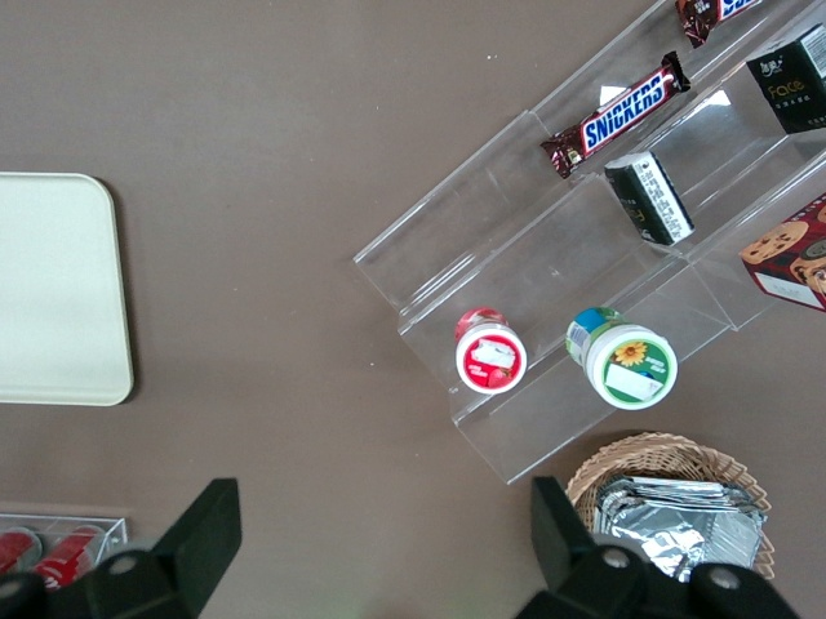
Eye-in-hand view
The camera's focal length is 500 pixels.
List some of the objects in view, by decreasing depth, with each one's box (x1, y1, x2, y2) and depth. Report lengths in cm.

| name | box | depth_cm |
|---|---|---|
| clear plastic bin | [0, 513, 129, 565] | 63.0 |
| red soda can | [32, 525, 105, 591] | 58.0 |
| white tray | [0, 173, 133, 406] | 57.7 |
| wicker basket | [567, 433, 774, 579] | 55.1 |
| clear plastic display rack | [355, 0, 826, 482] | 53.3 |
| silver foil package | [594, 477, 765, 582] | 52.7 |
| clear plastic bin | [355, 0, 811, 312] | 52.2 |
| chocolate bar | [542, 52, 690, 178] | 47.0 |
| clear plastic bin | [688, 151, 826, 329] | 38.7 |
| white round container | [456, 308, 527, 395] | 38.4 |
| chocolate bar | [605, 152, 694, 246] | 38.3 |
| chocolate bar | [747, 25, 826, 134] | 37.1 |
| red cookie box | [740, 193, 826, 312] | 33.0 |
| white round container | [567, 308, 678, 410] | 31.8 |

